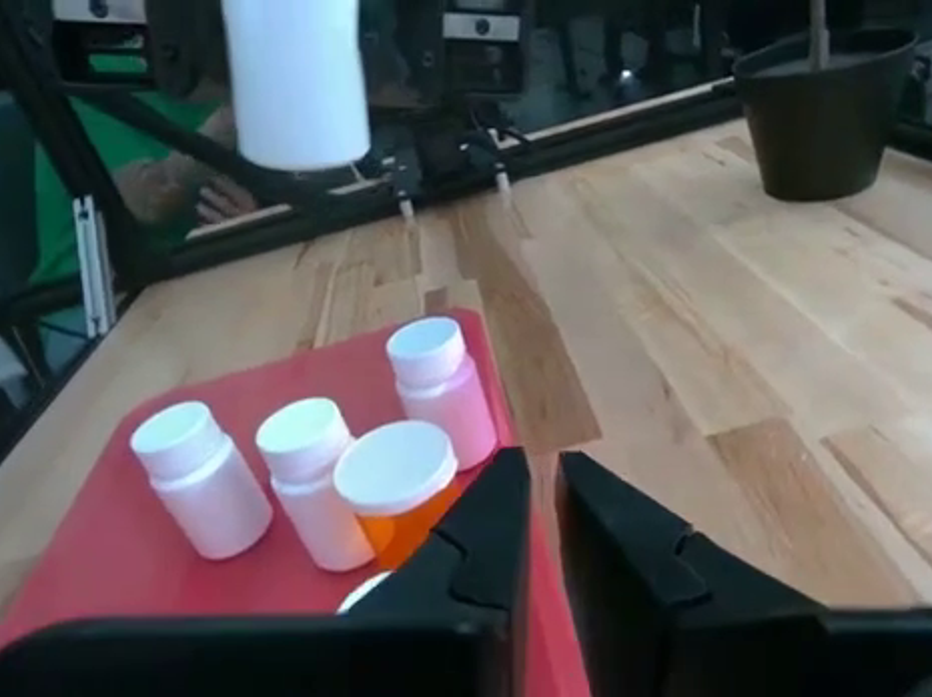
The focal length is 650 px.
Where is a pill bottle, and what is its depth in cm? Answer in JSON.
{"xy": [301, 439], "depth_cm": 26.4}
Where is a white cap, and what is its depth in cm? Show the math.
Location: (393, 469)
Edge pixels: (341, 495), (449, 441)
Size in the image = sqrt((449 - 341)^2 + (495 - 441)^2) = 121 px
Actual size: about 4.3 cm
Distance from the camera = focal length * actual size / size in the image = 650 * 4.3 / 121 = 23.1 cm
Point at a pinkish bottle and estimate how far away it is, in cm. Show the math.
Location: (439, 379)
Edge pixels: (415, 321), (470, 468)
Size in the image = sqrt((470 - 415)^2 + (468 - 321)^2) = 157 px
Actual size: about 7.7 cm
Distance from the camera = focal length * actual size / size in the image = 650 * 7.7 / 157 = 31.9 cm
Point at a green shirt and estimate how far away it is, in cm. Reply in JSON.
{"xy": [123, 143], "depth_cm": 70.5}
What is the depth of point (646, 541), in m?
0.070
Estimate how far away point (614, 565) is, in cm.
7.0
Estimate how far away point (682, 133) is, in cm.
73.1
